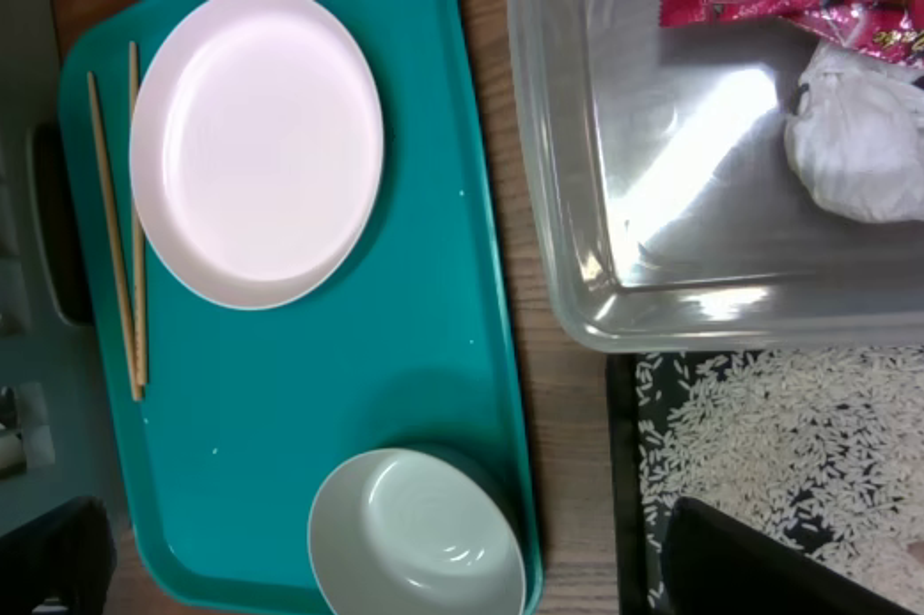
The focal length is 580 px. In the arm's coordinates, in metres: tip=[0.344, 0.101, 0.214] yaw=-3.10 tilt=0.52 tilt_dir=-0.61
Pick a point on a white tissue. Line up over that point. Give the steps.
White tissue: pixel (873, 126)
Where the gripper would land: (563, 338)
Error right in the picture ≈ 0.109 m
Error up in the picture ≈ 0.091 m
Picture right, in the arm's axes = (cos(yaw), sin(yaw)) = (cos(-3.10), sin(-3.10)) = (-0.999, -0.042)
Picture up, in the arm's axes = (-sin(yaw), cos(yaw)) = (0.042, -0.999)
Move = error right × picture right + error up × picture up = 0.109 × (-0.999, -0.042) + 0.091 × (0.042, -0.999) = (-0.105, -0.095) m
Target = tip + move = (0.344, 0.101) + (-0.105, -0.095) = (0.239, 0.006) m
Length of the move = √((-0.105)² + (-0.095)²) = 0.142 m
Lined up already (within 0.02 m)? 0.142 ≥ 0.02, so no
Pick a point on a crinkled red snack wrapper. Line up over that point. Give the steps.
Crinkled red snack wrapper: pixel (908, 36)
Where the gripper would land: (563, 338)
Error right in the picture ≈ 0.114 m
Error up in the picture ≈ 0.118 m
Picture right, in the arm's axes = (cos(yaw), sin(yaw)) = (cos(-3.10), sin(-3.10)) = (-0.999, -0.042)
Picture up, in the arm's axes = (-sin(yaw), cos(yaw)) = (0.042, -0.999)
Move = error right × picture right + error up × picture up = 0.114 × (-0.999, -0.042) + 0.118 × (0.042, -0.999) = (-0.109, -0.123) m
Target = tip + move = (0.344, 0.101) + (-0.109, -0.123) = (0.235, -0.022) m
Length of the move = √((-0.109)² + (-0.123)²) = 0.164 m
Lined up already (within 0.02 m)? 0.164 ≥ 0.02, so no
